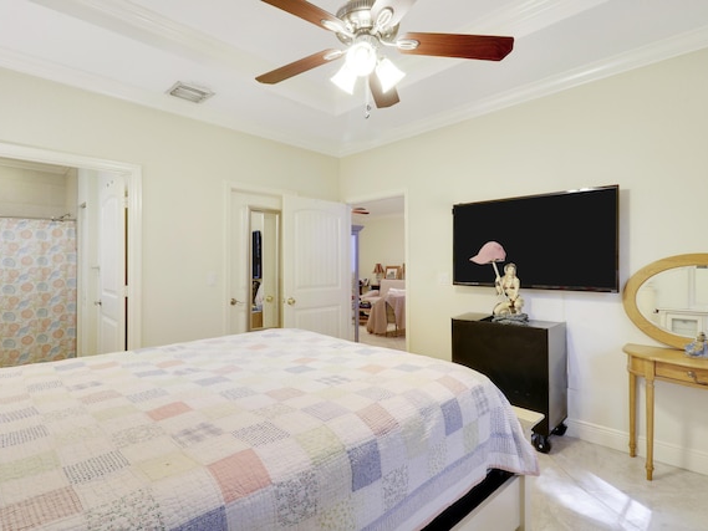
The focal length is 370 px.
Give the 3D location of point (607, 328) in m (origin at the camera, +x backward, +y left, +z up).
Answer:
(-2.57, -1.72, -0.43)

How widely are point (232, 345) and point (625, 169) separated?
275 centimetres

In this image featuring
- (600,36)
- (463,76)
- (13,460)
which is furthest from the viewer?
(463,76)

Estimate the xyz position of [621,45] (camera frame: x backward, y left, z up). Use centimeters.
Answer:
(-233, -165, 136)

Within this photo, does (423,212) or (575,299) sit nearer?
(575,299)

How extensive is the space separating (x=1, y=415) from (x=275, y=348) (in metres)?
1.11

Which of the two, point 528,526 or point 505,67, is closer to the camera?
point 528,526

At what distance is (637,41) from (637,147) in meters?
0.63

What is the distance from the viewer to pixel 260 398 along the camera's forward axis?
1212 mm

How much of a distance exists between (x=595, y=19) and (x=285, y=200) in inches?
104

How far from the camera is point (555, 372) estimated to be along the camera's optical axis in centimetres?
252

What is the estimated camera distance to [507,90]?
291cm

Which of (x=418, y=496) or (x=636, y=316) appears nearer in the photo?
(x=418, y=496)

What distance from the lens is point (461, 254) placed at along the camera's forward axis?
3240 mm

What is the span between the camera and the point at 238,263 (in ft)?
11.3

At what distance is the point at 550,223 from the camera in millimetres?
2757

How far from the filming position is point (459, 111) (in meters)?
3.23

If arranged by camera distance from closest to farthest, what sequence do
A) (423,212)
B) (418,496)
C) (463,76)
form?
(418,496), (463,76), (423,212)

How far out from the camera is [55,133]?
95.3 inches

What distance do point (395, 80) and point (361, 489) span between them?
1.77m

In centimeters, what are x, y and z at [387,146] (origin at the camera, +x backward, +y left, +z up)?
(-387, -34, 125)

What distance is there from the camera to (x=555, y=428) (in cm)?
264

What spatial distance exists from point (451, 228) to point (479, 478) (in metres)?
2.35
